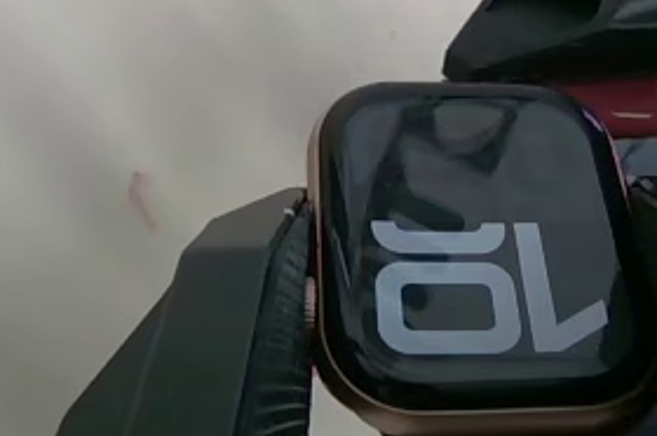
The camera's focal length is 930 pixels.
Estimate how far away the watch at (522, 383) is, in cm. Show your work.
Actual size ≈ 3.0 cm
Edge pixels: (332, 389), (654, 380)
Size in the image = √((654 - 332)² + (389 - 380)²) = 322 px
Distance = focal length · actual size / size in the image = 930 · 3.0 / 322 = 8.7 cm
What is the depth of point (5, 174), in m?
0.130
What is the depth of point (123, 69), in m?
0.162
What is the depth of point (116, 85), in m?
0.158
